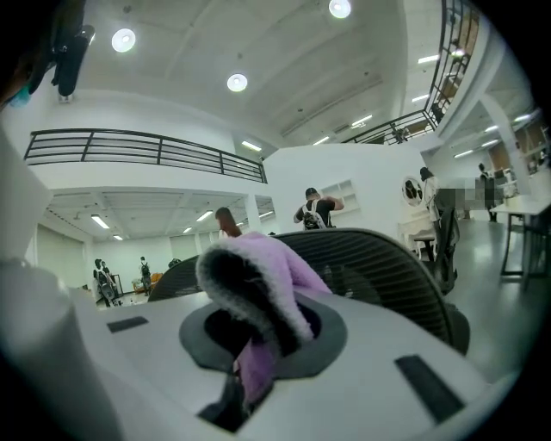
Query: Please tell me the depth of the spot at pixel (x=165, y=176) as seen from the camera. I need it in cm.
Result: 183.6
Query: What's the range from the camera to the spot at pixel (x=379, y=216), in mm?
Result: 2092
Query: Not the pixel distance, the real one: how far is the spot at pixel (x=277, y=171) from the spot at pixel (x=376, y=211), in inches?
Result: 107.4
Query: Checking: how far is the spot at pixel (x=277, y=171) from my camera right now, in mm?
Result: 3686
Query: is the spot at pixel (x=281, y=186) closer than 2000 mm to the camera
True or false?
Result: False
